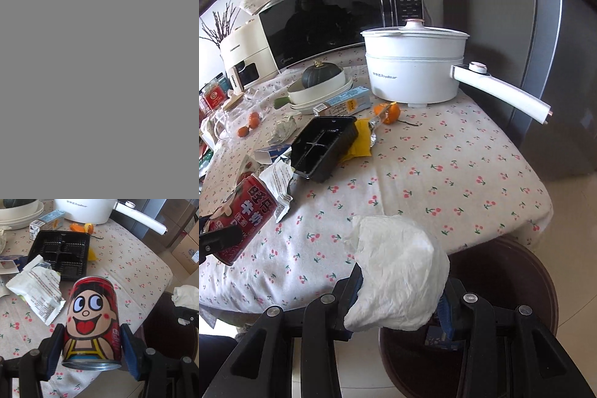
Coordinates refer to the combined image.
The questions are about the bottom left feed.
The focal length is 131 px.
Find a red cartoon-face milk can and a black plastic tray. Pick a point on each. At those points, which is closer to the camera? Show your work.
Red cartoon-face milk can: at (93, 322), depth ≈ 9.7 cm
Black plastic tray: at (61, 254), depth ≈ 23.7 cm
Depths: 9.7 < 23.7
Answer: red cartoon-face milk can
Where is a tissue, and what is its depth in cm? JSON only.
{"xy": [190, 299], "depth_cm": 16.1}
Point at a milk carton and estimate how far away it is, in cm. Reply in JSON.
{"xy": [48, 222], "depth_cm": 27.5}
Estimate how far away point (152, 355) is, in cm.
7.2
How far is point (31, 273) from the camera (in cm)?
18.9
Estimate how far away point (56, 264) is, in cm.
23.0
